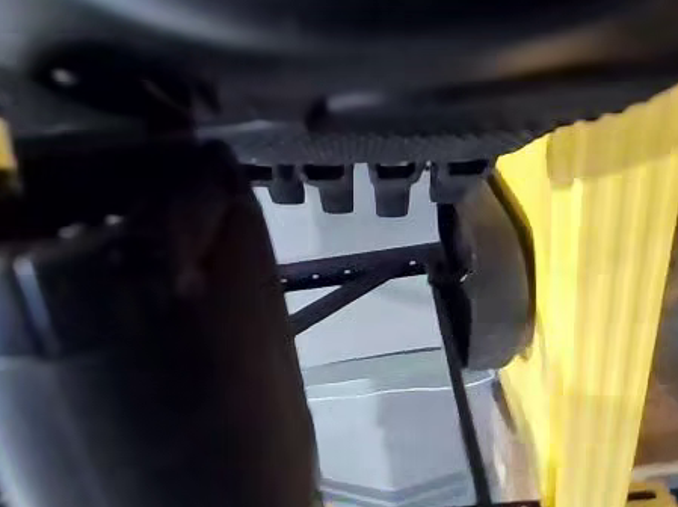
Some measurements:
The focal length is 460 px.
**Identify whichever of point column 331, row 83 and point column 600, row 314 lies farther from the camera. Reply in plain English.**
Comparing how far point column 331, row 83 and point column 600, row 314 are from the camera, the farther is point column 600, row 314.

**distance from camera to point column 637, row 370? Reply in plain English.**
Looking through the camera, point column 637, row 370 is about 23.3 cm away.

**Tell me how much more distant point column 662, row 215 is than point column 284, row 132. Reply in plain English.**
The additional distance from the camera to point column 662, row 215, beyond point column 284, row 132, is 11.8 cm.

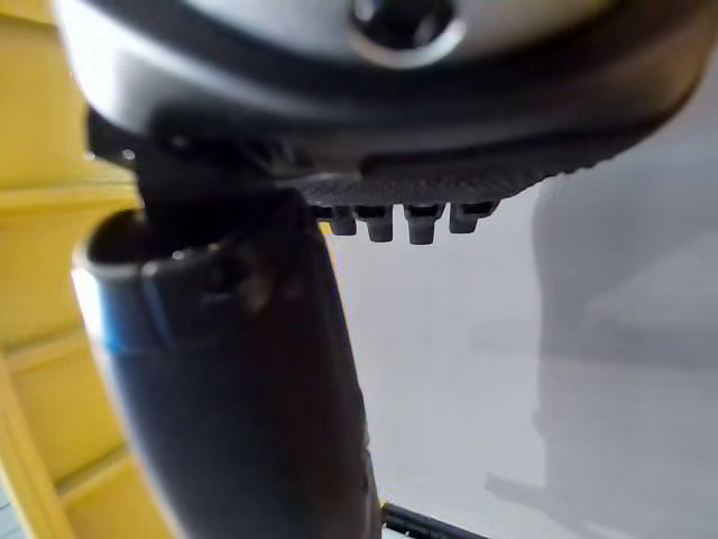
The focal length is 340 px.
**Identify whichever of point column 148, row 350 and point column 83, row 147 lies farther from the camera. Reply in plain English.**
Comparing how far point column 148, row 350 and point column 83, row 147 are from the camera, the farther is point column 83, row 147.

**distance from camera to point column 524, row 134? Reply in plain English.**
Looking through the camera, point column 524, row 134 is about 7.8 cm away.

